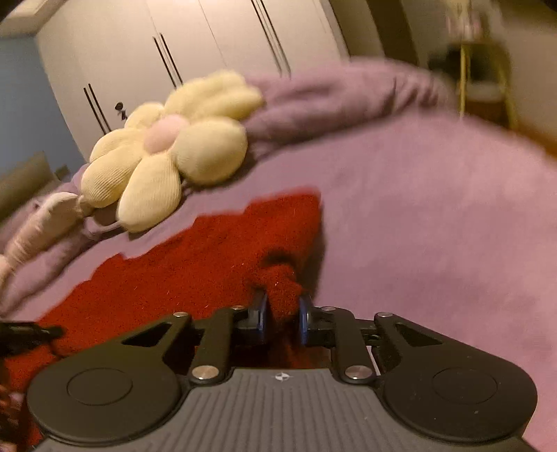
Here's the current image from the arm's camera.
The estimated depth of the surface at [117, 78] from the camera is 1510 mm.
Between the surface at [432, 49] and the surface at [237, 116], the lens is nearest to the surface at [237, 116].
Looking through the camera, the surface at [468, 100] is about 1226 mm away.
The surface at [409, 266] has a depth from the camera of 193 mm.
